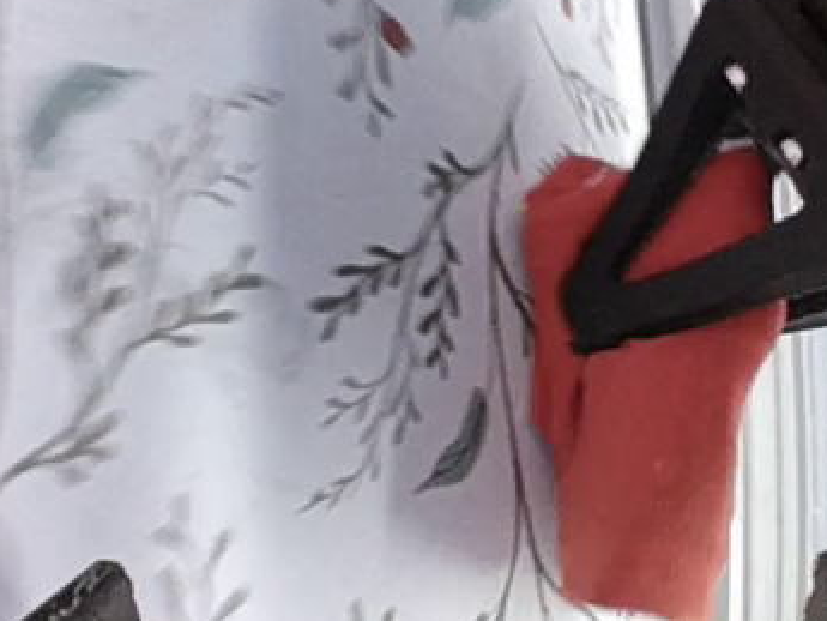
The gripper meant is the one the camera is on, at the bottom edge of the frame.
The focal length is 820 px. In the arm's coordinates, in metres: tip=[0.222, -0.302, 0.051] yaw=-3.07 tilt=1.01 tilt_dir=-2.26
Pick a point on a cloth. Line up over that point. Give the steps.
Cloth: at (638, 418)
Where the gripper would land: (243, 547)
Gap right in the picture ~ 0.066 m
Gap up in the picture ~ 0.022 m
Picture right, in the arm's axes = (cos(yaw), sin(yaw)) = (cos(-3.07), sin(-3.07)) = (-0.997, -0.072)
Picture up, in the arm's axes = (-sin(yaw), cos(yaw)) = (0.072, -0.997)
Move = gap right * picture right + gap up * picture up = 0.066 * (-0.997, -0.072) + 0.022 * (0.072, -0.997) = (-0.064, -0.027) m
Target = tip + move = (0.222, -0.302) + (-0.064, -0.027) = (0.158, -0.329) m
Length of the move = sqrt((-0.064)**2 + (-0.027)**2) = 0.069 m
Lined up before the move (within 0.02 m)? 0.069 >= 0.02, so no
